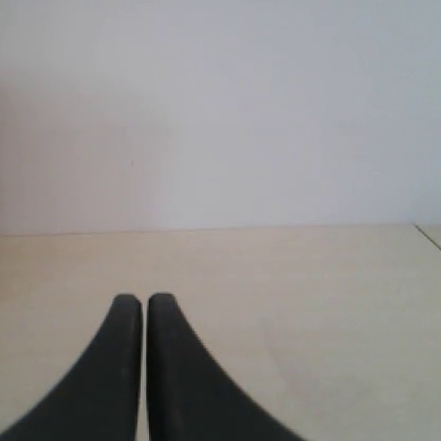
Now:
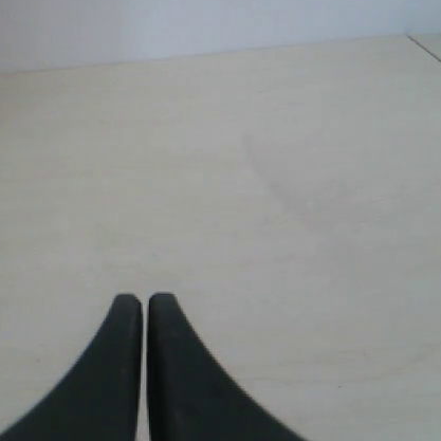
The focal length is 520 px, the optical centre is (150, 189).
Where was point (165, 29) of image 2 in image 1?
[189, 205]
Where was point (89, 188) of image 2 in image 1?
hidden
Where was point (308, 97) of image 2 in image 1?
[322, 283]
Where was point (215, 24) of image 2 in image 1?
[235, 204]
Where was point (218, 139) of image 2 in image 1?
[237, 321]
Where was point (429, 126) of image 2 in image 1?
[440, 324]
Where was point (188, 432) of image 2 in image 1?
on the gripper
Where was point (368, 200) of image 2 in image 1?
[383, 403]
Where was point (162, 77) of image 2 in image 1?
[184, 250]
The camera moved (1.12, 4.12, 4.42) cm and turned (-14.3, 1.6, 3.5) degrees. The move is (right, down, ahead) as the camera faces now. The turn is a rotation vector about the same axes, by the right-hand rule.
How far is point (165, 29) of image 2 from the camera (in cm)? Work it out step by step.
Match in image 1: (189, 205)
Lens distortion: small
Without the rotation = (189, 205) rotated by (14.3, -1.6, -3.5) degrees = (172, 71)
Disparity in y = 71 - 29 = 42 px
Pixels from centre = 71 - 189 = -118 px
Depth = (focal length × move down - pixels from centre × move ahead) / disparity = (520 × 4.12 - (-118) × 4.42) / 42 = (2142.4 - (-521.56)) / 42 = 2663.96 / 42 = 63.4 cm
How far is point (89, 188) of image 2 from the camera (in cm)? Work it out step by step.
Match in image 1: hidden, so can't triangulate
Depth by eye ≈ 44.5 cm
